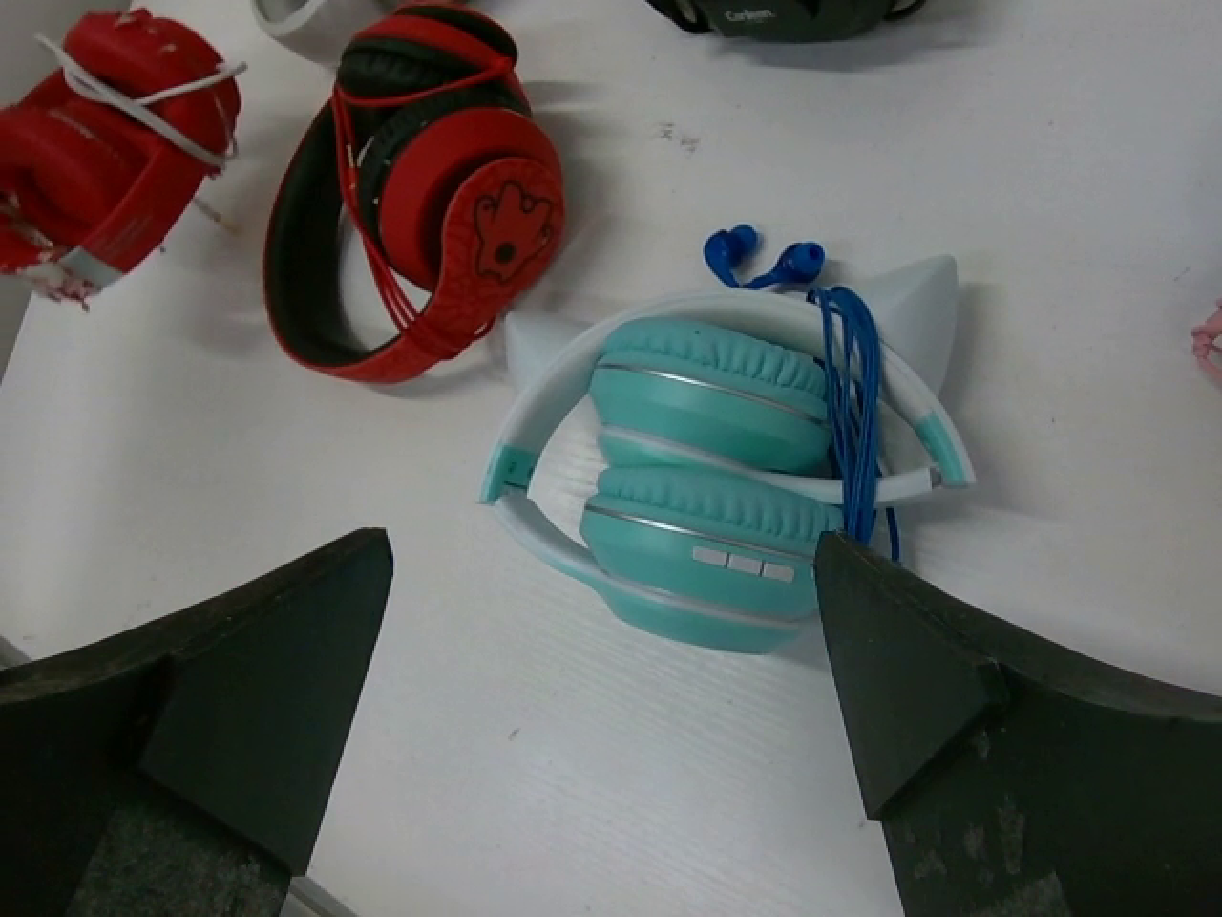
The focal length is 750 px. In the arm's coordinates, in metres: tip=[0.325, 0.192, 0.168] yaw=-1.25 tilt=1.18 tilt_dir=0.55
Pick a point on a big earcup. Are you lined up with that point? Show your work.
Big earcup: pixel (722, 392)
Going straight down, the gripper lands at: (739, 580)
Error right in the image: about -0.001 m
Error up in the image: about 0.056 m
Image right, in the arm's axes = (cos(yaw), sin(yaw)) = (cos(-1.25), sin(-1.25)) = (0.315, -0.949)
Image up, in the arm's axes = (-sin(yaw), cos(yaw)) = (0.949, 0.315)
Move = error right * image right + error up * image up = -0.001 * (0.315, -0.949) + 0.056 * (0.949, 0.315) = (0.053, 0.019) m
New position = tip + move = (0.325, 0.192) + (0.053, 0.019) = (0.378, 0.211) m
Length of the move = sqrt(0.053^2 + 0.019^2) = 0.056 m
Lined up (within 0.02 m)? 0.056 >= 0.02, so no
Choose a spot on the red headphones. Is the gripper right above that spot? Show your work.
Red headphones: pixel (426, 144)
Going straight down, the gripper lands at: (739, 580)
Error right in the image: about -0.114 m
Error up in the image: about 0.170 m
Image right, in the arm's axes = (cos(yaw), sin(yaw)) = (cos(-1.25), sin(-1.25)) = (0.315, -0.949)
Image up, in the arm's axes = (-sin(yaw), cos(yaw)) = (0.949, 0.315)
Move = error right * image right + error up * image up = -0.114 * (0.315, -0.949) + 0.170 * (0.949, 0.315) = (0.125, 0.162) m
New position = tip + move = (0.325, 0.192) + (0.125, 0.162) = (0.450, 0.354) m
Length of the move = sqrt(0.125^2 + 0.162^2) = 0.205 m
Lined up (within 0.02 m)? 0.205 >= 0.02, so no
